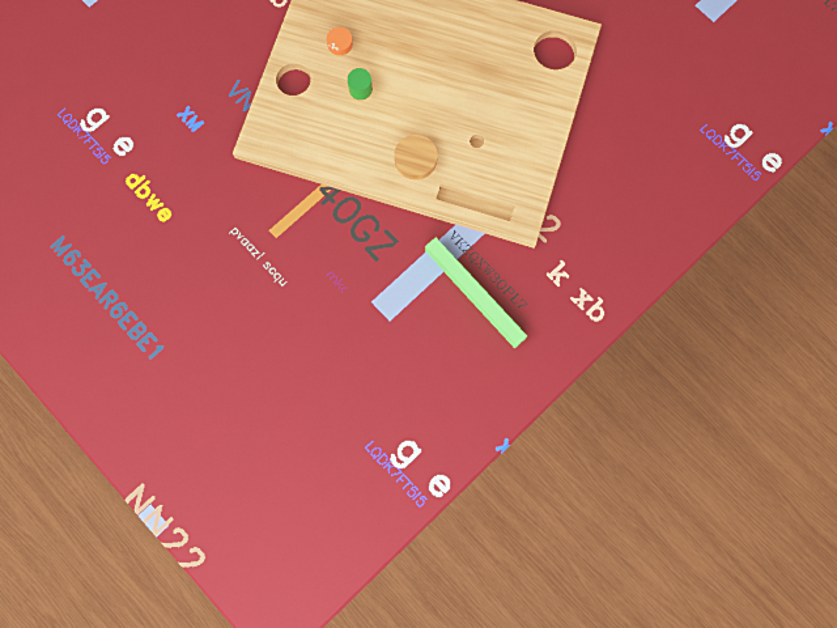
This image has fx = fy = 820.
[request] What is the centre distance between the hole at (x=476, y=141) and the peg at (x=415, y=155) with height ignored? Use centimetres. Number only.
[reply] 4.4
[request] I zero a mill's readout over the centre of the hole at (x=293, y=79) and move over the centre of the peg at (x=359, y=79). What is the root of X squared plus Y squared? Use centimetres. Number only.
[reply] 4.8
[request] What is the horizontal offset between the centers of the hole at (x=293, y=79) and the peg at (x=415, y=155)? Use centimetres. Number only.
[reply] 10.4
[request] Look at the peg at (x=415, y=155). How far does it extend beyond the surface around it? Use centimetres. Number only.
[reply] 0.8
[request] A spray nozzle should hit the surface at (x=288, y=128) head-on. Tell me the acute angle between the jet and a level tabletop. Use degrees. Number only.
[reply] 90
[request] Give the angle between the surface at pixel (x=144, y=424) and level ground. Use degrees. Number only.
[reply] 0
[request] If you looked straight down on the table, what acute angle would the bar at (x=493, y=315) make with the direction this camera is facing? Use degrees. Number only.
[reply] 41
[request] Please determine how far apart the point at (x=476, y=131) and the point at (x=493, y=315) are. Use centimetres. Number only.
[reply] 13.0
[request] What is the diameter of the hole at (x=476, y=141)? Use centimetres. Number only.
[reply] 1.0
